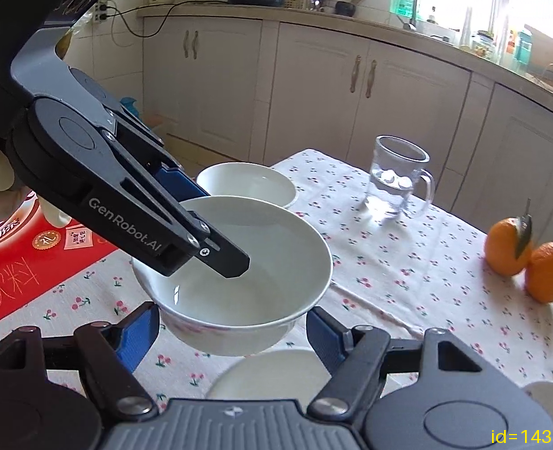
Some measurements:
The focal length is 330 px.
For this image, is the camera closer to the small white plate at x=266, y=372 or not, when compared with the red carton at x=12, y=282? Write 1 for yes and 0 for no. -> 1
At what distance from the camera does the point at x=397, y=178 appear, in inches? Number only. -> 16.7
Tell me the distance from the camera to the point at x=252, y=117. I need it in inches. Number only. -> 55.2
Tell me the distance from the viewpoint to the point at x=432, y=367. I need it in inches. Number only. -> 2.7
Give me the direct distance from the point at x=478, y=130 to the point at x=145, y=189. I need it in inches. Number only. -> 44.7
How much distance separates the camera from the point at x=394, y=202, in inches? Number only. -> 17.6
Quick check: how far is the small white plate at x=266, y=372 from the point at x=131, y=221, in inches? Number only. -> 6.4
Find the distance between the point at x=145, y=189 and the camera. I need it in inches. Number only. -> 4.6
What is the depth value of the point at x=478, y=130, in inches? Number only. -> 36.7
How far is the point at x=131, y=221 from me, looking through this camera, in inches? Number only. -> 3.9
